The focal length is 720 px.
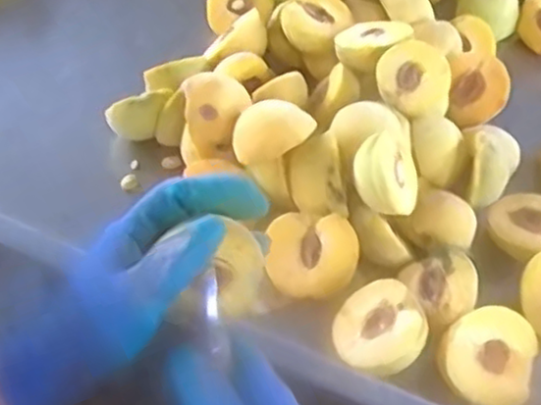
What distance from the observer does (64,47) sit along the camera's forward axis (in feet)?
2.459

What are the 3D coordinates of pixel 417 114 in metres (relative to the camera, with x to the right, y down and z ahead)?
(0.128, -0.077, 0.627)

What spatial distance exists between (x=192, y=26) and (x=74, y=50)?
0.423 feet

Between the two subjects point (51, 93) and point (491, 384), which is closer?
point (491, 384)

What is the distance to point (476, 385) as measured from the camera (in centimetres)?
51.0

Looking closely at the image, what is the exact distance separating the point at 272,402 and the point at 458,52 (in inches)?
17.66

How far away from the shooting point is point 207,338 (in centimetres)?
40.8

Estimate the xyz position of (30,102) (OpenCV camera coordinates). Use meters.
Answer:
(-0.239, -0.100, 0.707)

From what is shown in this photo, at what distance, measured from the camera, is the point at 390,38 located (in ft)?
2.179

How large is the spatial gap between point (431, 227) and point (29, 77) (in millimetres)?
428

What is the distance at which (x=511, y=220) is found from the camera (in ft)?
1.983

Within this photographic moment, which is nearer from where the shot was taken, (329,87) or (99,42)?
(329,87)

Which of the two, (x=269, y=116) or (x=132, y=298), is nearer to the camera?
(x=132, y=298)

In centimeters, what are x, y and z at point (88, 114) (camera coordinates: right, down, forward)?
(-17.8, -8.7, 69.7)

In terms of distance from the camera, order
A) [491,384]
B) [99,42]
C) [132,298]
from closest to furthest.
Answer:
[132,298]
[491,384]
[99,42]

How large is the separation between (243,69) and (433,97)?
0.173m

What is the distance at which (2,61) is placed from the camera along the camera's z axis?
733 mm

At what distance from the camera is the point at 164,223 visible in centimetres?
42.0

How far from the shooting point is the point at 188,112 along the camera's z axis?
609mm

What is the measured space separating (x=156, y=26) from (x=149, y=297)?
452 millimetres

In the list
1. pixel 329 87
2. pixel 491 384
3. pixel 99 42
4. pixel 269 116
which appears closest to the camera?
pixel 491 384

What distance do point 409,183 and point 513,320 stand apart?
13.0 centimetres

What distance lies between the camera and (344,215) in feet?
1.875
